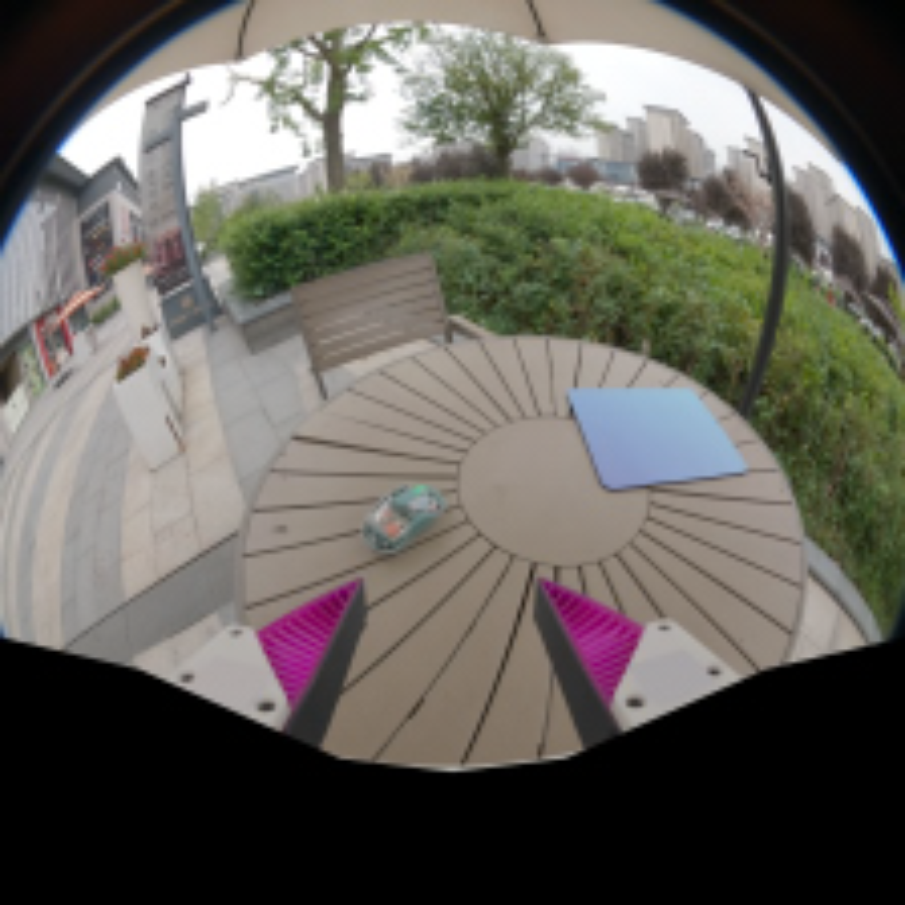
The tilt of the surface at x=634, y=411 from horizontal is 1°.
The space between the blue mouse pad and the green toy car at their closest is 0.200 m.
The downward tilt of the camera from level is 42°.
